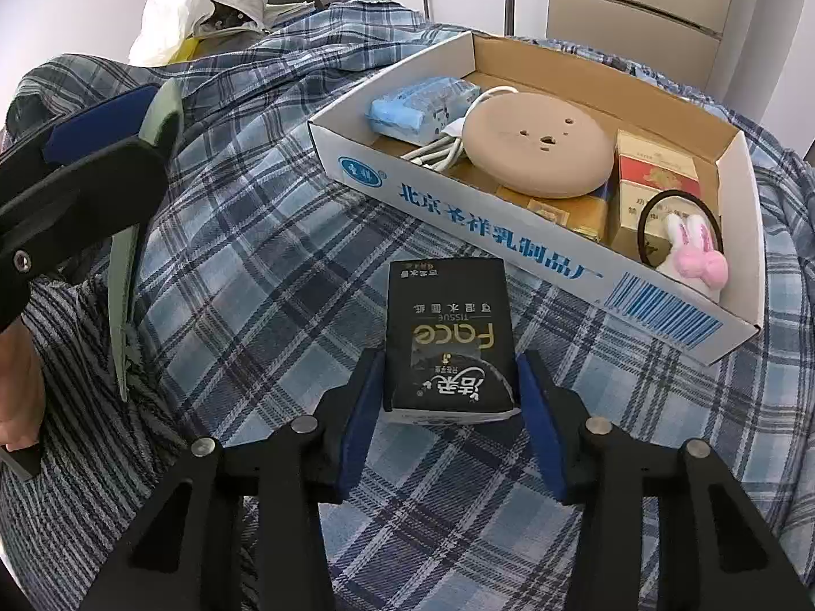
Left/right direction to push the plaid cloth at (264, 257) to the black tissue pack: right.
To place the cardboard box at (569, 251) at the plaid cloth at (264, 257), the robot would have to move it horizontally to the left in the image.
